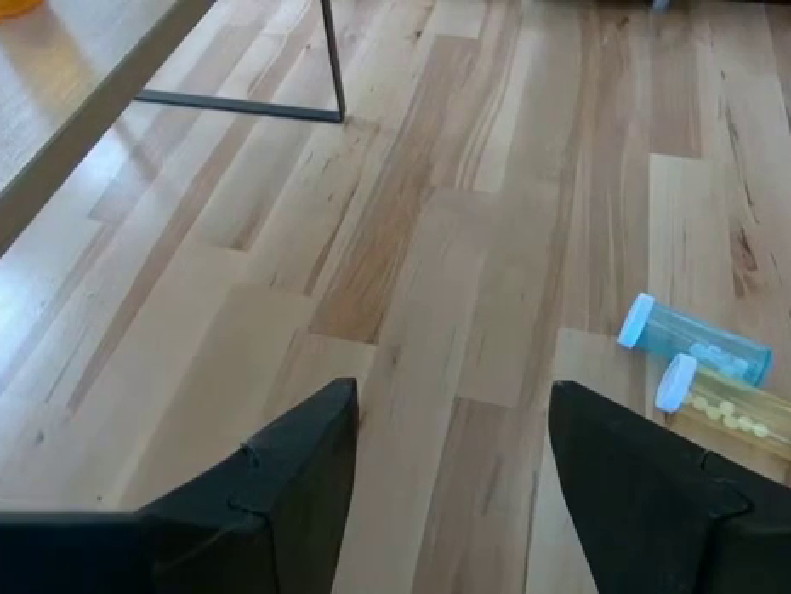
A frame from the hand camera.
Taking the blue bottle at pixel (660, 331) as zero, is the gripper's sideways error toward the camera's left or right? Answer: left
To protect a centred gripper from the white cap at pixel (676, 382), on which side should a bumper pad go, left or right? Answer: right
